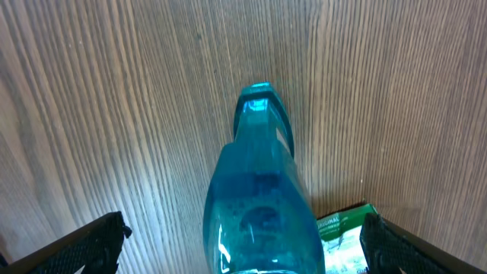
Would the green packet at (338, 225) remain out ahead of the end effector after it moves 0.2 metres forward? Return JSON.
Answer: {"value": false}
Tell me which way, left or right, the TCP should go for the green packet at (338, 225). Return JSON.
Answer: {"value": "right"}
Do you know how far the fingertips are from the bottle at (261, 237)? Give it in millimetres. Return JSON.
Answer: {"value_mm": 31}
